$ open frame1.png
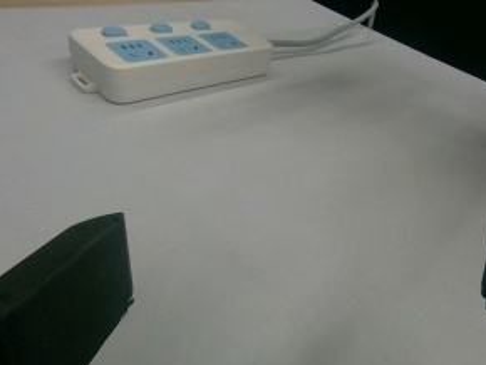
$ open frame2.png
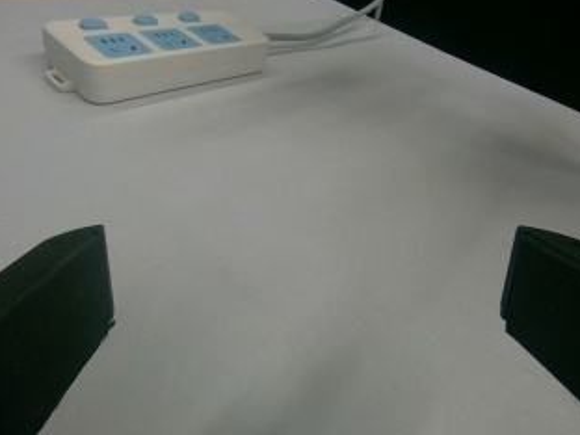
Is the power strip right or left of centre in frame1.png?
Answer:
left
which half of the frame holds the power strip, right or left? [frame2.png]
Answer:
left
